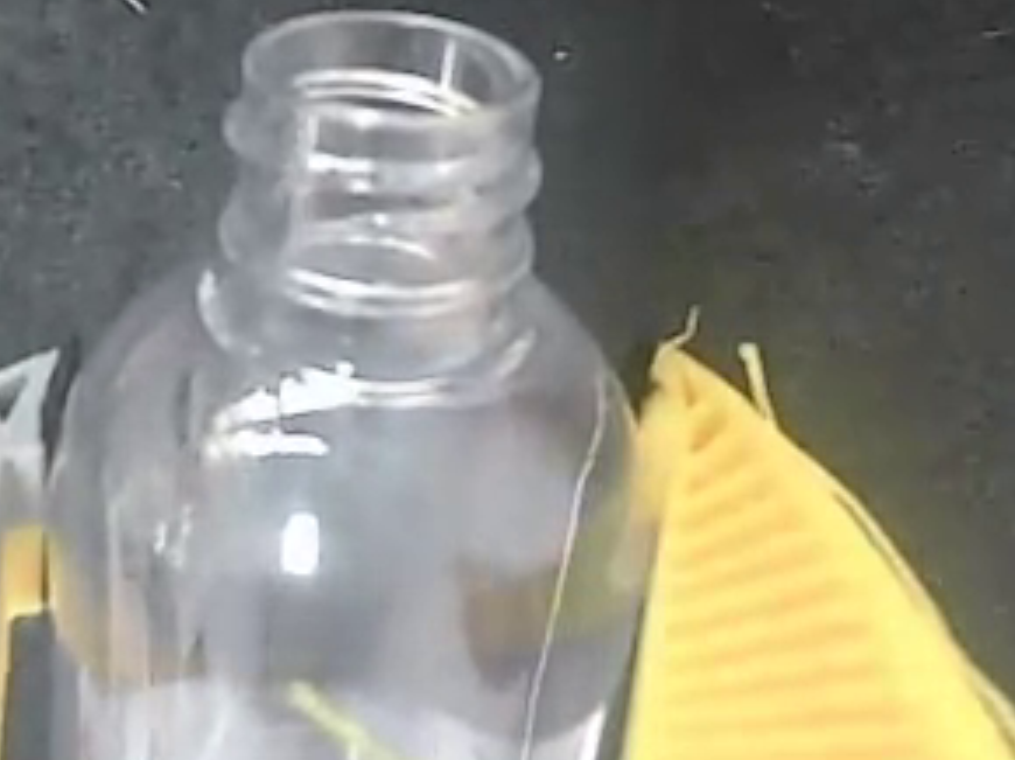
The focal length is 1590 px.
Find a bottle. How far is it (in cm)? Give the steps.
Pixel: (348, 530)
Endpoints: (50, 525), (649, 525)
Apparent span = 649 - 50 = 599 px
Real span ≈ 4.5 cm
Depth = focal length × real span / apparent span = 1590 × 4.5 / 599 = 11.9 cm
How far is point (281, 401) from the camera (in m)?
0.113
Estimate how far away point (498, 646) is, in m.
0.111
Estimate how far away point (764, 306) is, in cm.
18.3
